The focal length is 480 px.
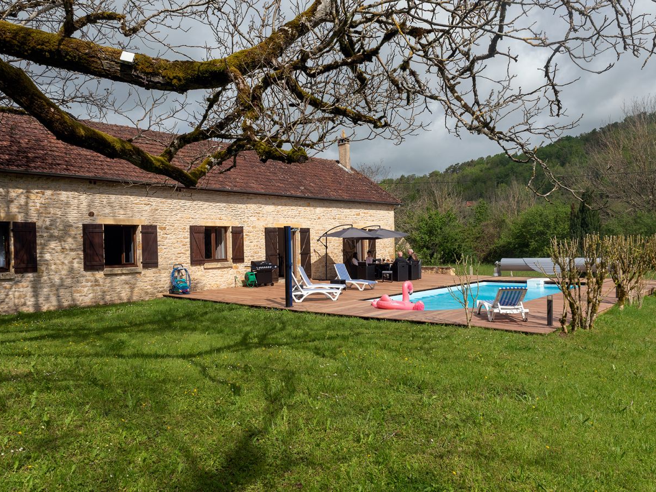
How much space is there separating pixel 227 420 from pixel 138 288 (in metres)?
9.77

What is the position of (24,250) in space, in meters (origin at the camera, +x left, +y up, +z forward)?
(6.91, -0.11, 10.97)

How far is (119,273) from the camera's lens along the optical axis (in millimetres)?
12708

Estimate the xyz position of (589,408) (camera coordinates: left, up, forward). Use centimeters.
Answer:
(-242, -150, 442)

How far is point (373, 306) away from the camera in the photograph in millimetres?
10843

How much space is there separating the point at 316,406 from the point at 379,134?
3.72 m

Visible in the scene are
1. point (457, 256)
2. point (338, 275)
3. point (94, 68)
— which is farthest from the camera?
point (457, 256)

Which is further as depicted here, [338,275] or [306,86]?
[338,275]

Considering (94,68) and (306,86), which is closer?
(94,68)

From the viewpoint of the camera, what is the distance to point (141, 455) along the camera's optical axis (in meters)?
3.67

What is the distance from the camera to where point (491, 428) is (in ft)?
13.2

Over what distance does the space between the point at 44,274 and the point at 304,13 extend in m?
9.51

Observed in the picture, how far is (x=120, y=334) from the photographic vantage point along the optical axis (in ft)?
25.5

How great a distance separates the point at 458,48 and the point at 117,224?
35.6 ft

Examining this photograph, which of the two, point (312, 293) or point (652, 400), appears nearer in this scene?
point (652, 400)

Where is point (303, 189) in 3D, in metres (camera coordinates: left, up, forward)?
(0.89, 2.09, 17.68)

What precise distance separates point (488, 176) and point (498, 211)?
9956 mm

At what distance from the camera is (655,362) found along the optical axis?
19.3 ft

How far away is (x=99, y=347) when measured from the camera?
680 centimetres

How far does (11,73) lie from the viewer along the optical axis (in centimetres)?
387

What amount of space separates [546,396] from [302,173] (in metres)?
15.4

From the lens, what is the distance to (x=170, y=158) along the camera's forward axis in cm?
561

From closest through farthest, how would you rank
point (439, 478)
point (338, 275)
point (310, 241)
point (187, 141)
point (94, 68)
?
point (439, 478) → point (94, 68) → point (187, 141) → point (338, 275) → point (310, 241)
